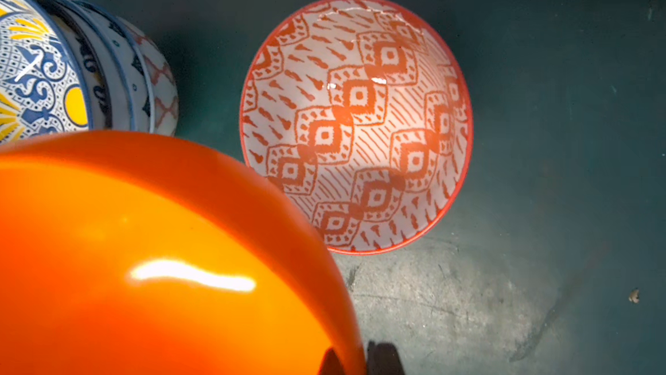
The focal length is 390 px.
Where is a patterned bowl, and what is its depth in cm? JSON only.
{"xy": [354, 94], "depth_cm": 21.5}
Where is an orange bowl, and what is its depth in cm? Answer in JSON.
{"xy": [113, 295], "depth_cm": 12.8}
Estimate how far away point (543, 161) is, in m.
0.214
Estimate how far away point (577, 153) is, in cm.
20.8
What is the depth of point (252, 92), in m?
0.205
